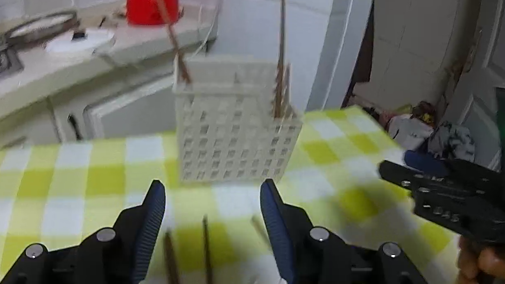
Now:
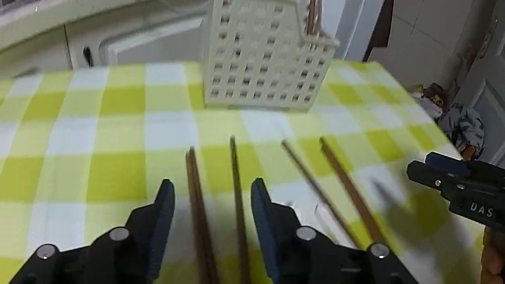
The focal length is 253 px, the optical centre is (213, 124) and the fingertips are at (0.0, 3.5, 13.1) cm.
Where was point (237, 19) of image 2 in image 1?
[200, 115]
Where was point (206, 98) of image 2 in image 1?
[181, 177]
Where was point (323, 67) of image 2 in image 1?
[291, 142]
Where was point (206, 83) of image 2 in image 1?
[180, 163]
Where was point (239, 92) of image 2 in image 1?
[210, 173]
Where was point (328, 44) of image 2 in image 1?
[293, 124]
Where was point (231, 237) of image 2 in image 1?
out of view
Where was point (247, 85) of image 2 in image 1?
[217, 166]
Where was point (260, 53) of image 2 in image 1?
[226, 139]
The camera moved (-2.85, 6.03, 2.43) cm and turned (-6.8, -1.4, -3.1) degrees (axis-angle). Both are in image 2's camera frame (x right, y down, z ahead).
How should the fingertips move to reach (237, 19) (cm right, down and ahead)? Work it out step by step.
Same point in image 1: (200, 115)
Lens distortion: too large to triangulate
Depth ≈ 22.8 cm
Right of the camera ≈ 2.4 cm
Down from the camera ≈ -10.1 cm
From the fingertips = (right, down, depth) - fingertips = (2.4, -10.1, 22.8) - (0.0, 3.5, 13.1) = (2.4, -13.6, 9.7) cm
Between the fingers? no
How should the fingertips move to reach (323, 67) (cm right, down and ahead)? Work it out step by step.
Same point in image 1: (291, 142)
Lens distortion: too large to triangulate
Depth ≈ 27.1 cm
Right of the camera ≈ 12.9 cm
Down from the camera ≈ -6.8 cm
From the fingertips = (right, down, depth) - fingertips = (12.9, -6.8, 27.1) - (0.0, 3.5, 13.1) = (12.9, -10.3, 14.0) cm
Between the fingers? no
